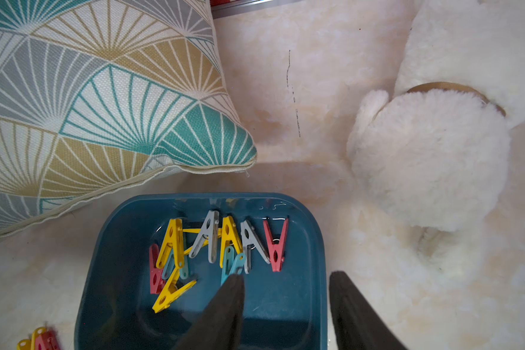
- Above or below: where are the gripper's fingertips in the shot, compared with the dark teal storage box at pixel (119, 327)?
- above
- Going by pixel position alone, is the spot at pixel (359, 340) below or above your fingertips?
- below
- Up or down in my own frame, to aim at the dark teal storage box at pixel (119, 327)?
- down
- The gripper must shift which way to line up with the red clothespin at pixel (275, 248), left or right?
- left
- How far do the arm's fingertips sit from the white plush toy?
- 8.5 inches
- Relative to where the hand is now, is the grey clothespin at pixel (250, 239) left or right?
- left
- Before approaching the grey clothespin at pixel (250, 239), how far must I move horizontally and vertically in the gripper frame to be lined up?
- 1.7 inches to the left and 3.3 inches down
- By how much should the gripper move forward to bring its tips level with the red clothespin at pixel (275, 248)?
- 4.4 inches
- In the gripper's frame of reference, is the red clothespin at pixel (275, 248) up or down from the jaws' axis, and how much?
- 3.5 inches down
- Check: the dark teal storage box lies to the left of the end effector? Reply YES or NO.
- YES
